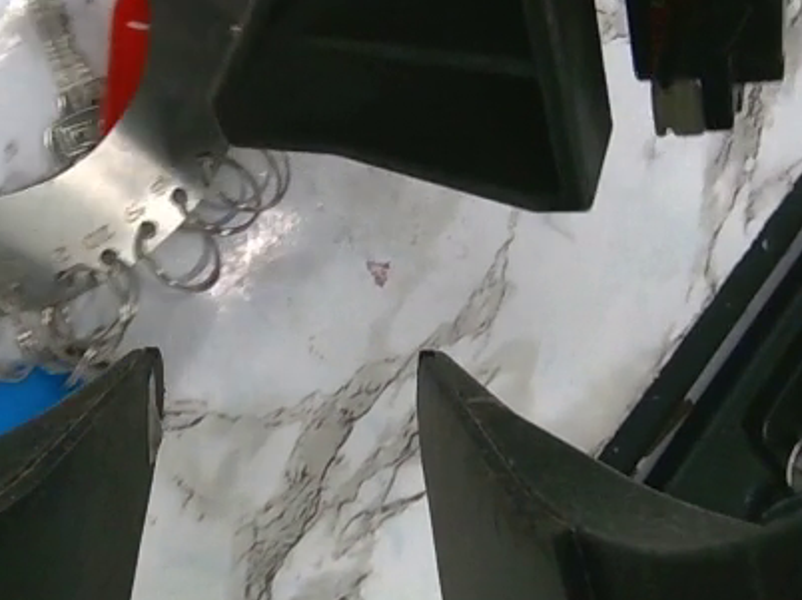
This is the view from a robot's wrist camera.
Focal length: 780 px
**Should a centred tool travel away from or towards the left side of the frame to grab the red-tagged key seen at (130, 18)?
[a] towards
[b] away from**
a

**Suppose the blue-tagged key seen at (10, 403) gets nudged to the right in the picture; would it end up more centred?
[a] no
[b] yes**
b

